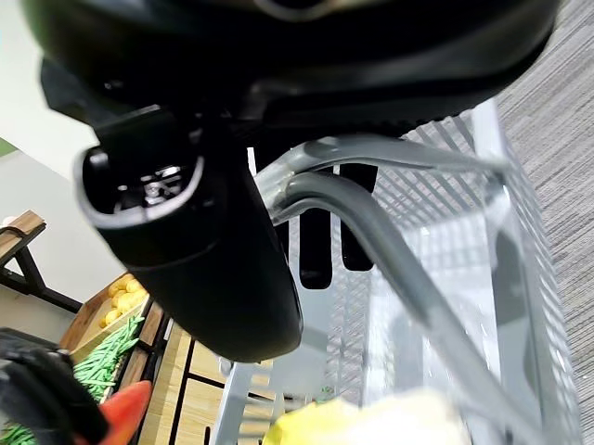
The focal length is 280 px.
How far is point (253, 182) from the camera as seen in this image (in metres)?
0.07

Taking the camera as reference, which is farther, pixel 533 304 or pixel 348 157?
pixel 533 304

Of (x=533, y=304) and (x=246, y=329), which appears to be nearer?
(x=246, y=329)

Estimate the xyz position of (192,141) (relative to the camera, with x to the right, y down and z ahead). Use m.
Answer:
(-0.021, -0.018, 0.057)

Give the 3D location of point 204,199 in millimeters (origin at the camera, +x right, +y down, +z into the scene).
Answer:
(-19, -7, 58)

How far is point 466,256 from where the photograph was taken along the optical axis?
1.134 feet

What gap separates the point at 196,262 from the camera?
0.06 metres

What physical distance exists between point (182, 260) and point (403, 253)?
6.9cm

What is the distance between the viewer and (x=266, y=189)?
0.09m

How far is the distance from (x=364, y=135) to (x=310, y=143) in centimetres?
1.4

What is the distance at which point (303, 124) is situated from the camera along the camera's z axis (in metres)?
0.06

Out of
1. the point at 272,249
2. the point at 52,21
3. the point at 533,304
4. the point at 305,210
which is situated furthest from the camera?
the point at 533,304

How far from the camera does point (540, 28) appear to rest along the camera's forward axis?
0.05 meters

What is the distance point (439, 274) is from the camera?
1.090 ft

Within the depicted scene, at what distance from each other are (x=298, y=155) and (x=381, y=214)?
33 mm

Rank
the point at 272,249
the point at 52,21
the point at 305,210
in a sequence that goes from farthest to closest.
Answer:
the point at 305,210, the point at 272,249, the point at 52,21

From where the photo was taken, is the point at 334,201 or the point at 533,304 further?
the point at 533,304

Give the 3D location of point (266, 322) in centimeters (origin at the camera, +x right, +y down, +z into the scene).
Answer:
(-0.8, 2.5, 7.7)

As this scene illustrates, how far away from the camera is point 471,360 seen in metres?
0.10

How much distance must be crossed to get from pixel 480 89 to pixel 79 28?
2.84 inches

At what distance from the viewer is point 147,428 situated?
61.2 centimetres

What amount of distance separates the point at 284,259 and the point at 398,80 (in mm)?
50
